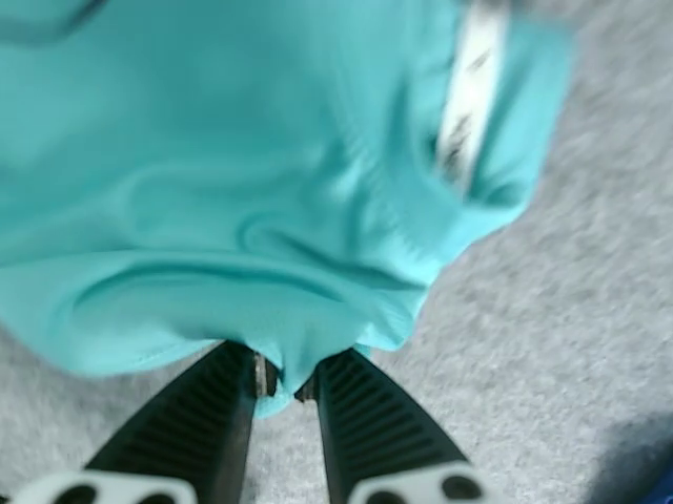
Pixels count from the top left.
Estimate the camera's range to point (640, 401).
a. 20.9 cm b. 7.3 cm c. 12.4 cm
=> a
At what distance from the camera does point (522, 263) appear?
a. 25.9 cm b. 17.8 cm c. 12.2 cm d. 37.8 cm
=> b
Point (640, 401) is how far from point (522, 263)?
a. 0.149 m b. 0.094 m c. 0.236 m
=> b
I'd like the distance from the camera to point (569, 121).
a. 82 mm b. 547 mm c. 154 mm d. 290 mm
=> c
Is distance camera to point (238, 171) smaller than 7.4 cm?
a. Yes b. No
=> b
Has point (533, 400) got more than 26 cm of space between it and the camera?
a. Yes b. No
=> b
